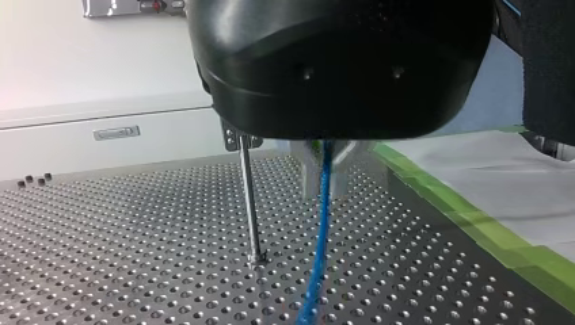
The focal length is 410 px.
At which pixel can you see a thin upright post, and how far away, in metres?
[250,197], 0.350 metres

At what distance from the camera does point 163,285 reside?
346mm

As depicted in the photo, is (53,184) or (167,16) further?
(167,16)

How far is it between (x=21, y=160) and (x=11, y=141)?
0.05 metres

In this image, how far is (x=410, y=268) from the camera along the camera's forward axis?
338mm

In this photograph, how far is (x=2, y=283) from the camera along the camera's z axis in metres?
0.36

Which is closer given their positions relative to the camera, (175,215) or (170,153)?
(175,215)

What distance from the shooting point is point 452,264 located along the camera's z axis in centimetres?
33.8

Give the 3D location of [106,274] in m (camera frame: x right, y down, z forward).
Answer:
(-0.165, 0.088, 0.367)

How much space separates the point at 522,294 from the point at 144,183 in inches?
19.90

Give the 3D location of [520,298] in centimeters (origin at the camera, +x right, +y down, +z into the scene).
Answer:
(15.9, 8.6, 28.9)

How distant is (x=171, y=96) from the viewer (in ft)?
4.25

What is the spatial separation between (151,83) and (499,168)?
1.13 meters

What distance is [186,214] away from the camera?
1.598 ft

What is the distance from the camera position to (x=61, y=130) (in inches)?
43.40

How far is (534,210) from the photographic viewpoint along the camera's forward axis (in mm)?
432

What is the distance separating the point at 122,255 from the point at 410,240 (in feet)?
0.90
